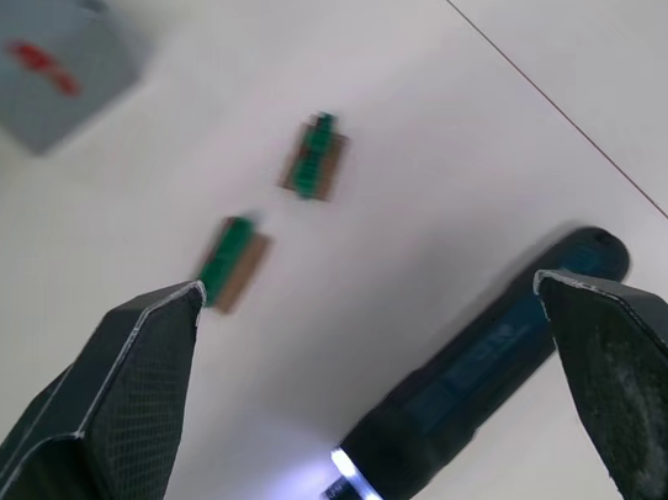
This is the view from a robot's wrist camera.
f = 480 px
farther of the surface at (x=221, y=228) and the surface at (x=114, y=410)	The surface at (x=221, y=228)
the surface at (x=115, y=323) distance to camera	2.9 in
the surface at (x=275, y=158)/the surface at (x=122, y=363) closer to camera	The surface at (x=122, y=363)
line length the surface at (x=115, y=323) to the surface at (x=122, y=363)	0.4 in
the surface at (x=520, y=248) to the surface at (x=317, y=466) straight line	5.9 in
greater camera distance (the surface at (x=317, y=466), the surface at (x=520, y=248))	The surface at (x=520, y=248)
